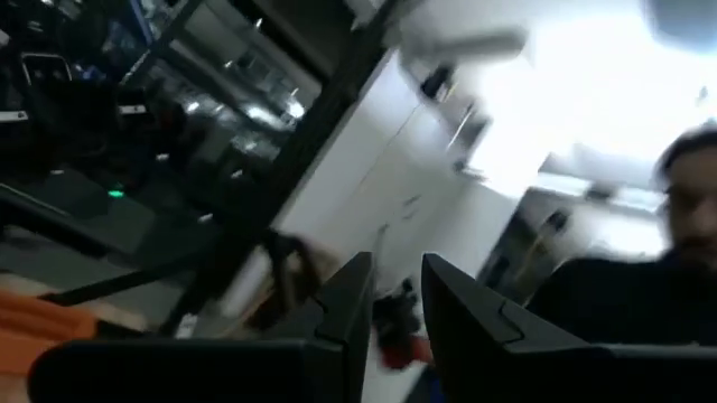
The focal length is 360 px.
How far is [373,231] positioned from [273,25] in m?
1.86

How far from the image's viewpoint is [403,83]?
320.6 cm

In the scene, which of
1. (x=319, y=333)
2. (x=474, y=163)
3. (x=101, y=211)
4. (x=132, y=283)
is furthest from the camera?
(x=474, y=163)

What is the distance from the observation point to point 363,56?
29.73 inches

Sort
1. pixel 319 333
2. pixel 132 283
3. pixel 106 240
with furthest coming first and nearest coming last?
pixel 106 240 → pixel 132 283 → pixel 319 333

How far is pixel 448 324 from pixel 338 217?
10.118ft

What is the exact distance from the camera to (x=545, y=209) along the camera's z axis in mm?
3649

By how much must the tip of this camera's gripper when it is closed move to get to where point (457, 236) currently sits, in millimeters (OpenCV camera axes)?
(886, 276, 3292)

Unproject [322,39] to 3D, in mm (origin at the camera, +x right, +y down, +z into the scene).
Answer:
(-233, -966, 2105)

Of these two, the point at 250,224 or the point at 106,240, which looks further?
the point at 106,240

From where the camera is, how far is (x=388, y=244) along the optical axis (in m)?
3.32

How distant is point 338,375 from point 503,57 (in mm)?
2851

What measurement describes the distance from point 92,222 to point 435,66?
2.93 m

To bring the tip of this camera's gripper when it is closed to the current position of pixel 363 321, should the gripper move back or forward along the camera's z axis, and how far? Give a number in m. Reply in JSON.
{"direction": "back", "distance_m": 0.032}

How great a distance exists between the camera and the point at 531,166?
3.18 m

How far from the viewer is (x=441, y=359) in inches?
3.37

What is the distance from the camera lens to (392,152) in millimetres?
3259

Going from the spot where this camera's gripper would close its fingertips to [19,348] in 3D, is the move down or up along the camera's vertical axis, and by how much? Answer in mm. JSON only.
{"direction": "down", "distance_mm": 175}

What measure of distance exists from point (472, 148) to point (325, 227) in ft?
5.13

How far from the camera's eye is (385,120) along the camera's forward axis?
319.7 cm

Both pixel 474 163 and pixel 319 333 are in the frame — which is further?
pixel 474 163

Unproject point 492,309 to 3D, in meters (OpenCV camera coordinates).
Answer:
(0.025, 0.020, 0.070)

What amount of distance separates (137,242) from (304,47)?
1.49 m

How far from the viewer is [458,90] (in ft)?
10.76

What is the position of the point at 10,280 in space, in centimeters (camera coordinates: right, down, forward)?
(-63.2, 13.5, 64.6)

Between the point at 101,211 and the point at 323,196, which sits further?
the point at 323,196

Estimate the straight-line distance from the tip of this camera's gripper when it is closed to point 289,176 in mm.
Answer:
629
